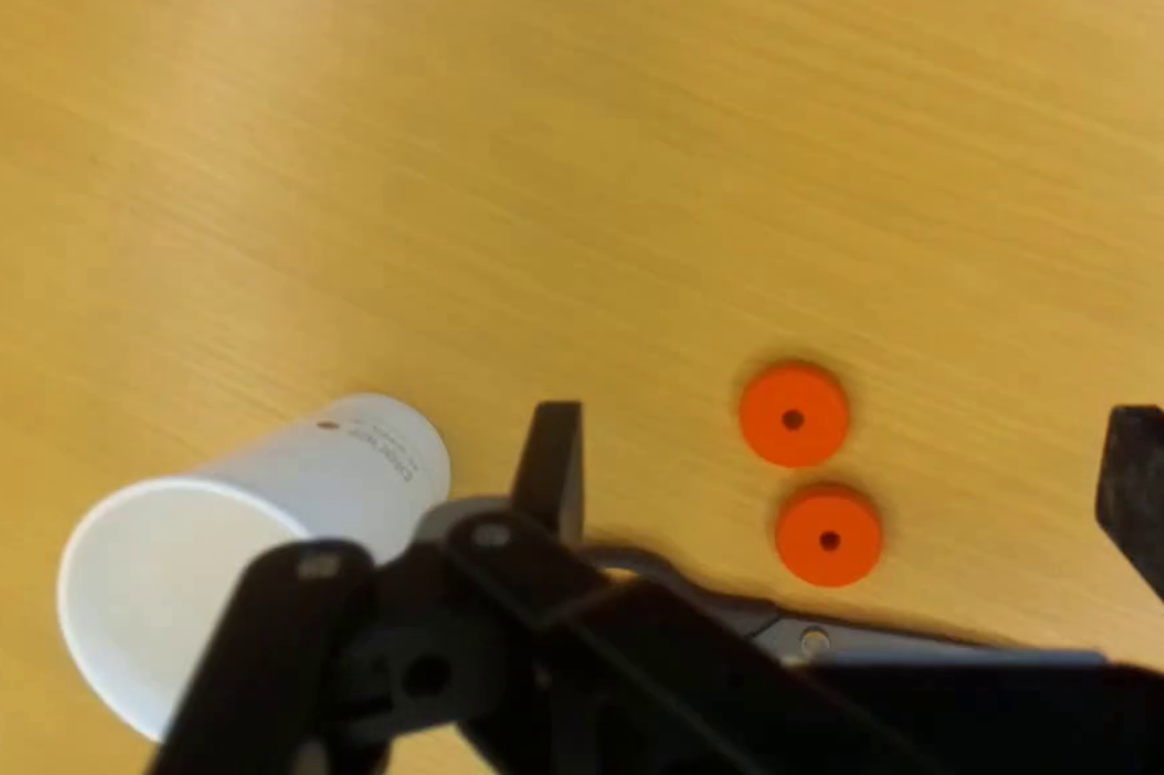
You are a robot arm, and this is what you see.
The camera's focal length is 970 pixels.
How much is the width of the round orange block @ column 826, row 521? 36 mm
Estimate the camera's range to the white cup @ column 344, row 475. It's roughly 292 mm from the lens.
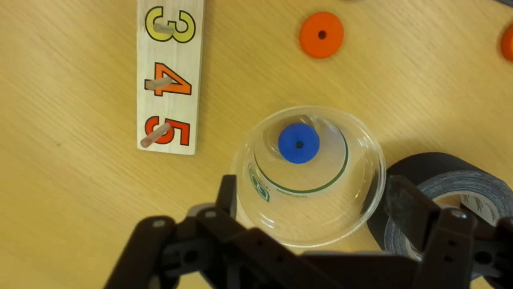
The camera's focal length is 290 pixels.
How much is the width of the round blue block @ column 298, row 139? 38 mm
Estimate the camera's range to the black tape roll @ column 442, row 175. It's roughly 245 mm from the lens.
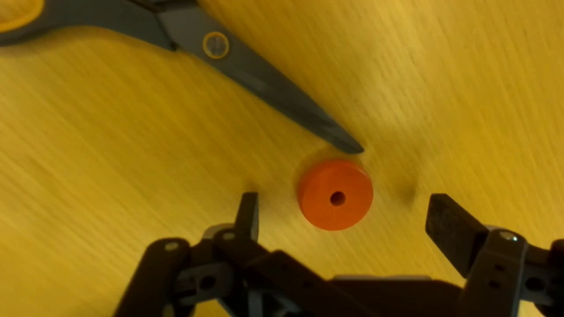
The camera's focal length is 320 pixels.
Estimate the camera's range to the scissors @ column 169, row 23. It's roughly 124 mm from the lens.
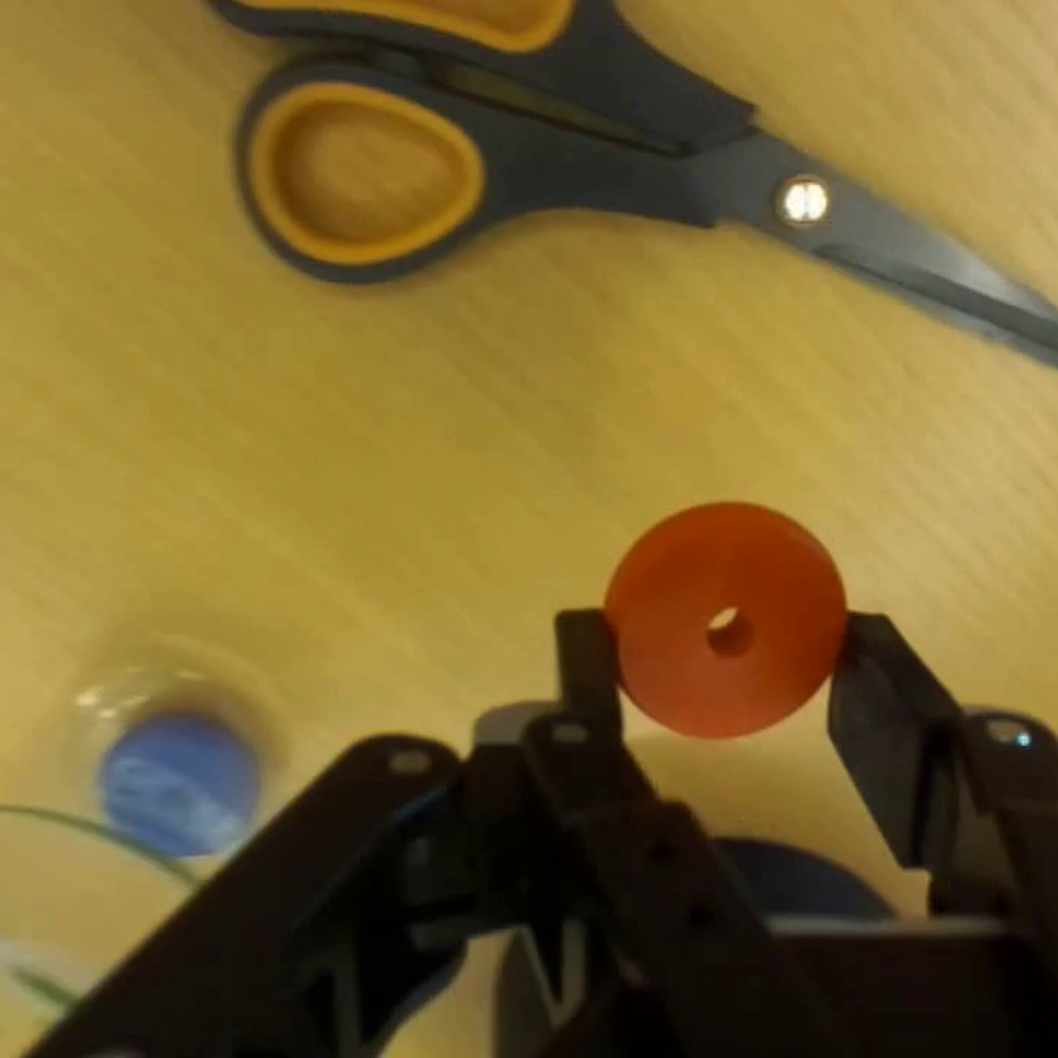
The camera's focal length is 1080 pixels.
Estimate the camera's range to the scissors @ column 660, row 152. It's roughly 204 mm from the lens.
